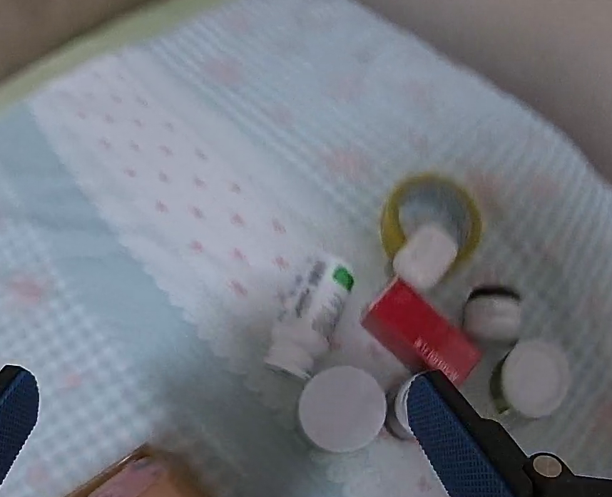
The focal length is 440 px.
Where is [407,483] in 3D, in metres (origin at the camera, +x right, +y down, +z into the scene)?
(0.092, 0.193, 0.323)

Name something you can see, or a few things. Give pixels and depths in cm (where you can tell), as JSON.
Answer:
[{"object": "yellow tape roll", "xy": [431, 217]}, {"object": "red box", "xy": [421, 334], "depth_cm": 35.2}, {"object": "pale patterned cloth", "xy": [118, 182], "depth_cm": 43.7}]

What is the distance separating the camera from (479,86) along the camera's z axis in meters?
0.570

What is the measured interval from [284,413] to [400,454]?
105 millimetres

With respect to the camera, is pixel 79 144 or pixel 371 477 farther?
pixel 79 144

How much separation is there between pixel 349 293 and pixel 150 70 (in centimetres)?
38.4

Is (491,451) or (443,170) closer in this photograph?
(491,451)

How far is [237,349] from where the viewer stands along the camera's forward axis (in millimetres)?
368

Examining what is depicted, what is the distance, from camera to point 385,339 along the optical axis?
36.7 centimetres

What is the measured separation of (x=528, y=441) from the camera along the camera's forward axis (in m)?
0.340

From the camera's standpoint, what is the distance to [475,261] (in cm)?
42.7

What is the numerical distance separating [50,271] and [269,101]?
0.318 m

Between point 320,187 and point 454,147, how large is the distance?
0.180 meters

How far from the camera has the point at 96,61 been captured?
0.521 metres

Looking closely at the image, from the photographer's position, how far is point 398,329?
1.156 ft

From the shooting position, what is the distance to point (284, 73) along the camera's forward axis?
53.7 centimetres

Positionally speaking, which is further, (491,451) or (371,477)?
(371,477)

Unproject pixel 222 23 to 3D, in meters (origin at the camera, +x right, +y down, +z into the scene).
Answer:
(-0.112, -0.334, 0.581)
